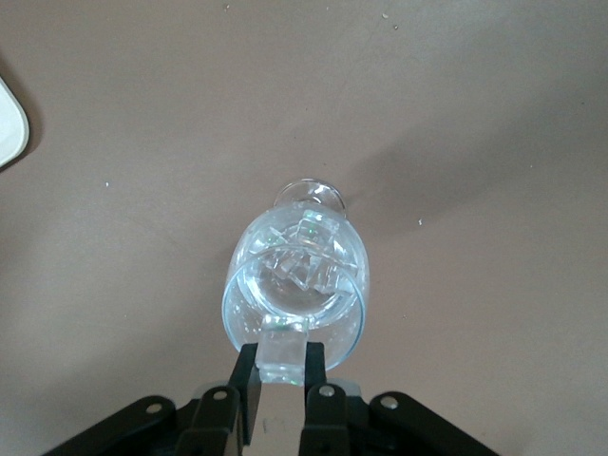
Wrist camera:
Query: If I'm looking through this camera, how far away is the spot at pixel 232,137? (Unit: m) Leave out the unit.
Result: 0.334
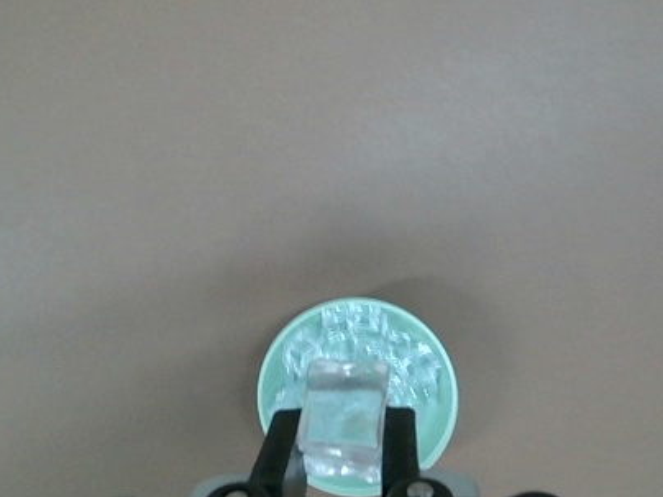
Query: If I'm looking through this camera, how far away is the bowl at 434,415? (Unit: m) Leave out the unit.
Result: 0.438
